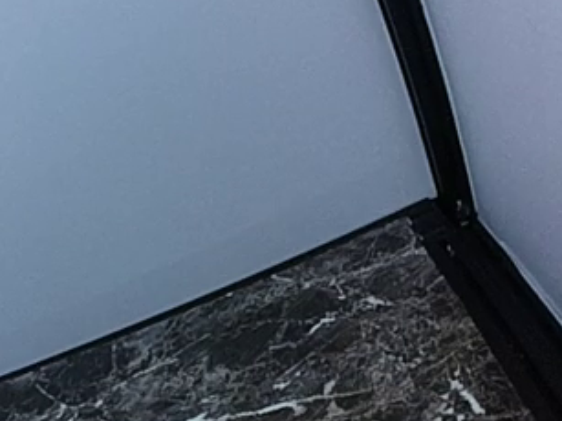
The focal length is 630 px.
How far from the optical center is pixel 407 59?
1.818 feet

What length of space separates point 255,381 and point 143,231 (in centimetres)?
19.4

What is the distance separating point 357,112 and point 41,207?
31.8 cm

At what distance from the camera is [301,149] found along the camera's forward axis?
59.8cm

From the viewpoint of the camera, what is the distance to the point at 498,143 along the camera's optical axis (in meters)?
0.49

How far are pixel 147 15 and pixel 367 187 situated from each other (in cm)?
27.5

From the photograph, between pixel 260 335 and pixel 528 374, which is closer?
pixel 528 374

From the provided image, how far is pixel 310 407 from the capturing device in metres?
0.47

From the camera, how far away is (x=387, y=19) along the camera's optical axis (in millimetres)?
537

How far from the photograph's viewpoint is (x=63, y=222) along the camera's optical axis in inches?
23.01

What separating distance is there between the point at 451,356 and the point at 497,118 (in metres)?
0.19

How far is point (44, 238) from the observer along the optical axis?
1.931ft

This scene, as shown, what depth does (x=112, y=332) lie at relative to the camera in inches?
25.95

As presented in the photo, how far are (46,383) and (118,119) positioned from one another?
0.932 feet

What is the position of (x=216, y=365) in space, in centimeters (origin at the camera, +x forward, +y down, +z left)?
(54.1, 13.7, 5.5)

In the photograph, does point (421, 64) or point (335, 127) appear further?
point (335, 127)

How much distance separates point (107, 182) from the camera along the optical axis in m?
0.57

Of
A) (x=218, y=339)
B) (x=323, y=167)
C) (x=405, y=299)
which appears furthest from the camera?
(x=323, y=167)

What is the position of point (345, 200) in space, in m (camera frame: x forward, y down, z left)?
(0.636, -0.010, -0.065)

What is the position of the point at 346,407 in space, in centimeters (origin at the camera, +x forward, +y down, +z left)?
(45.7, 14.7, -5.2)

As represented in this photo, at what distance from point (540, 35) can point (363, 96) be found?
0.26 metres

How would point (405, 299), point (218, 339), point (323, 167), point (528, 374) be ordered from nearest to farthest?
point (528, 374) < point (405, 299) < point (218, 339) < point (323, 167)

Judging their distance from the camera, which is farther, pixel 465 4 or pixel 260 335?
pixel 260 335
